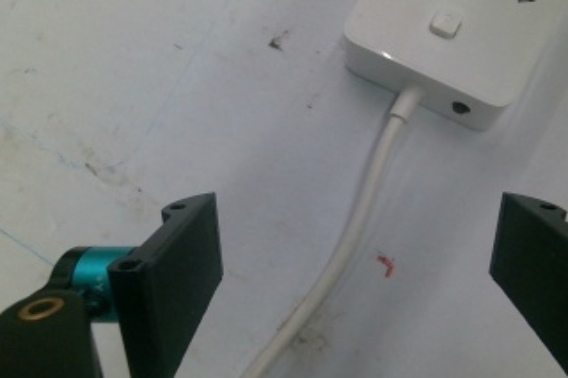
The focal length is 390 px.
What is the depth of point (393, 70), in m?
0.183
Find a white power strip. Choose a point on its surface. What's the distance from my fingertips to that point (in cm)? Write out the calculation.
Where the fingertips would meet: pixel (356, 238), depth ≈ 11.4 cm
White power strip: pixel (460, 47), depth ≈ 17.3 cm
Forward = object depth − fingertip depth = 17.3 − 11.4 = 5.9 cm
Right of the fingertips ≈ 5.2 cm
Down from the fingertips ≈ -8.3 cm
Total distance = √(forward² + right² + down²) = √(5.9² + 5.2² + (-8.3)²) = 11.4 cm
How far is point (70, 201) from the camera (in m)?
0.217
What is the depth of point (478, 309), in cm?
18.3
